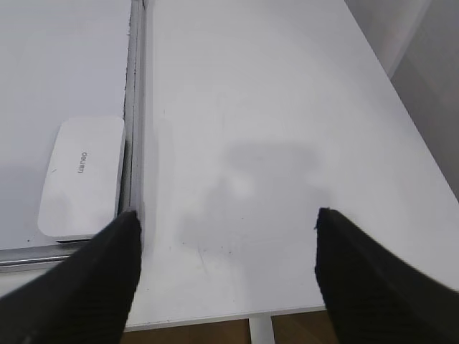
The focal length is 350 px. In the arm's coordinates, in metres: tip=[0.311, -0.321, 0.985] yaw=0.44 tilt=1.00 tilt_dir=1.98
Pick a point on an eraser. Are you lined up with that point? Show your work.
Eraser: pixel (81, 178)
Where the gripper would land if lowered straight down: (212, 322)
Gap right in the picture ~ -0.116 m
Gap up in the picture ~ 0.111 m
Picture right, in the arm's axes = (cos(yaw), sin(yaw)) = (cos(0.44), sin(0.44)) = (0.905, 0.426)
Picture up, in the arm's axes = (-sin(yaw), cos(yaw)) = (-0.426, 0.905)
Move = gap right * picture right + gap up * picture up = -0.116 * (0.905, 0.426) + 0.111 * (-0.426, 0.905) = (-0.152, 0.051) m
Goal = tip + move = (0.311, -0.321) + (-0.152, 0.051) = (0.159, -0.270) m
Distance to move = sqrt((-0.152)**2 + 0.051**2) = 0.160 m
Lined up (within 0.02 m)? 0.160 >= 0.02, so no
